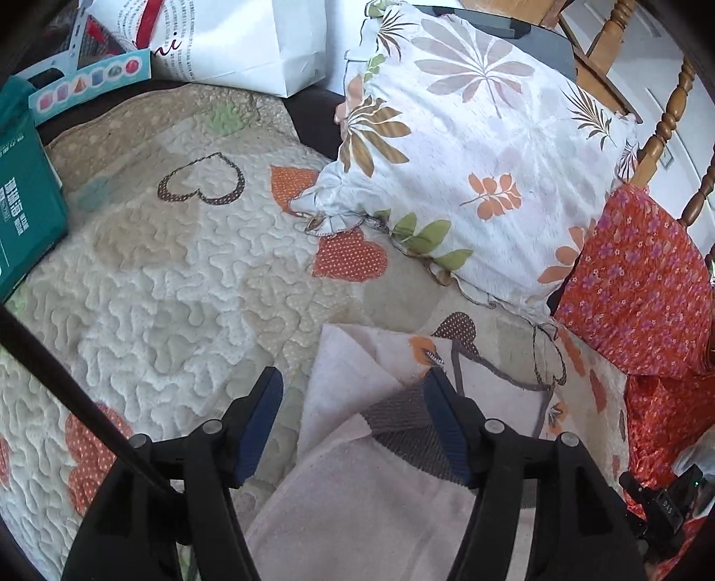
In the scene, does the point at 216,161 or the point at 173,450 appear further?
the point at 216,161

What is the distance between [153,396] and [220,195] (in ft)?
0.736

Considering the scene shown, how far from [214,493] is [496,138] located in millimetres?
392

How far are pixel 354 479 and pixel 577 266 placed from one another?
51.0cm

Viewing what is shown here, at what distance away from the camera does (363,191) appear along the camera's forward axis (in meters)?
0.312

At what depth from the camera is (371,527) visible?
0.515ft

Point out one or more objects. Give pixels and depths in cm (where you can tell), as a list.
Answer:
- quilted heart-patterned bedspread (178, 291): 19.9 cm
- teal box (27, 209)
- small pale pink garment (357, 491): 17.4 cm
- white paper bag (223, 40)
- wooden chair (661, 130)
- orange flowered cushion (639, 286)

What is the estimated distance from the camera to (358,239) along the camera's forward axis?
321 millimetres

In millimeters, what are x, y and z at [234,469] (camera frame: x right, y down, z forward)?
(-33, 47, 60)

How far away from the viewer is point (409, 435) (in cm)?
20.1

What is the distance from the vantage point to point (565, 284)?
0.421 meters

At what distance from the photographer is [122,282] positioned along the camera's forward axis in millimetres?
174

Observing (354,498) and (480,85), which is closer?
(354,498)

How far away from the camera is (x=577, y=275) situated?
1.306 ft

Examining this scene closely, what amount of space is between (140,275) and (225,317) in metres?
0.092

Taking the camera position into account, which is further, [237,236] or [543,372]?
[543,372]

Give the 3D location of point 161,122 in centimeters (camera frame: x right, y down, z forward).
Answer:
(-27.7, -25.4, 25.9)

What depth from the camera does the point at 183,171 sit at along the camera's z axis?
0.267m
